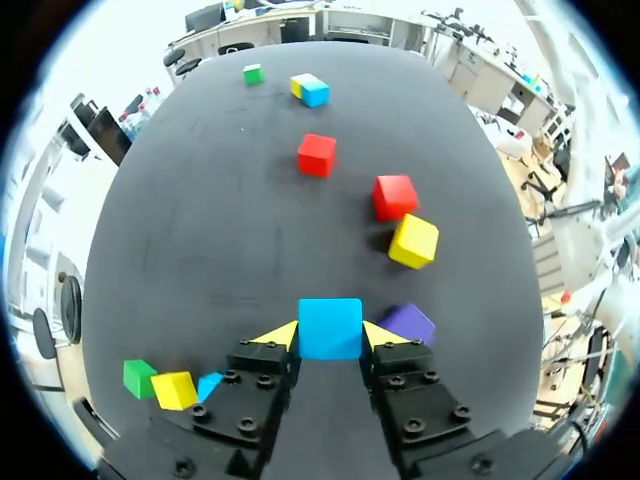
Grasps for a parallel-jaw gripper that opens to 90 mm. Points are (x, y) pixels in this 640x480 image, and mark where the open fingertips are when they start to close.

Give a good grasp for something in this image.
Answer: [[284, 91], [333, 95]]

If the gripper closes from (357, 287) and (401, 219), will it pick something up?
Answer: No

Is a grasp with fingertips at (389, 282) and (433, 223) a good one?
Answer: Yes

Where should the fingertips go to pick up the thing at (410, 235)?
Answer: [[381, 234], [434, 256]]

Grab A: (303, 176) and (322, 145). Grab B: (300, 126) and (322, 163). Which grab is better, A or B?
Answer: A

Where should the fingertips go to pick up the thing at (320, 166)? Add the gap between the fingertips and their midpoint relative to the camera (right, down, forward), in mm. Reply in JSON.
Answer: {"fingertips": [[293, 156], [342, 166]], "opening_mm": 53, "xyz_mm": [-13, -87, 208]}

